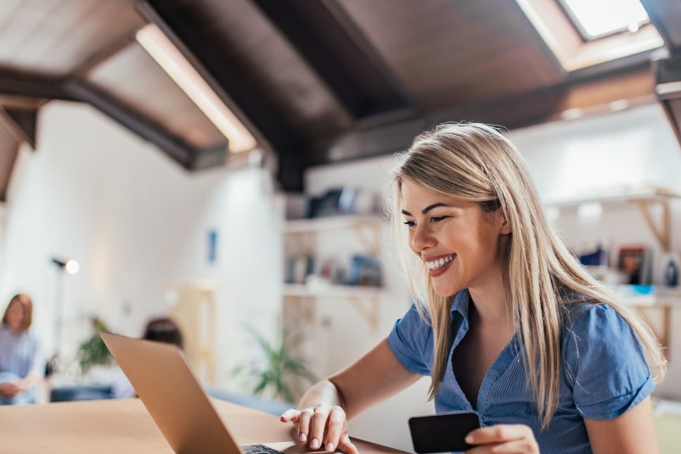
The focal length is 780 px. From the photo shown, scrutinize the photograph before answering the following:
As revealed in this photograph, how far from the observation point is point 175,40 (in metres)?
5.37

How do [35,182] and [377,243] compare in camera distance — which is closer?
[377,243]

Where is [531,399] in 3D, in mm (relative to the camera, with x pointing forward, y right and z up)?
(1425, 353, -318)

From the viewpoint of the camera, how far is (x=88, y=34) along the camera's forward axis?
5968 mm

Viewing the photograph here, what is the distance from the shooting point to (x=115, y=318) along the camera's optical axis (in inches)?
330

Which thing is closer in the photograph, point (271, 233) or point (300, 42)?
point (300, 42)

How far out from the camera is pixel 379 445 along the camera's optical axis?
1401mm

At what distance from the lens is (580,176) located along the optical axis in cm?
388

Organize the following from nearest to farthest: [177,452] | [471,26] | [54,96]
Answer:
1. [177,452]
2. [471,26]
3. [54,96]

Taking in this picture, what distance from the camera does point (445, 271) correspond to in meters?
1.55

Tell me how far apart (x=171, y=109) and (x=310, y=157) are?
162 centimetres

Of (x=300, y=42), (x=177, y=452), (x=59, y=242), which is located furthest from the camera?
(x=59, y=242)

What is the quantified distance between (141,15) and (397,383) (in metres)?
4.28

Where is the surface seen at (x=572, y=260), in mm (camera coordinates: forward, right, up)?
(1520, 457, -65)

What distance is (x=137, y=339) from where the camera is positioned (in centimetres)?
111

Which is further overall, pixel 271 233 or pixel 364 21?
pixel 271 233

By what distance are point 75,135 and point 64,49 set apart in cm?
291

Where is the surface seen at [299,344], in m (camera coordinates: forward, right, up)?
(5.88, -0.31, -0.88)

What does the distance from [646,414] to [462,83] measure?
3.30m

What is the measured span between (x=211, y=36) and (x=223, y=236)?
1.91 metres

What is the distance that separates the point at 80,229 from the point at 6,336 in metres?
3.77

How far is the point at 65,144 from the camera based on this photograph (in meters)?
9.28

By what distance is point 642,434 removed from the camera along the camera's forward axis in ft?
4.23
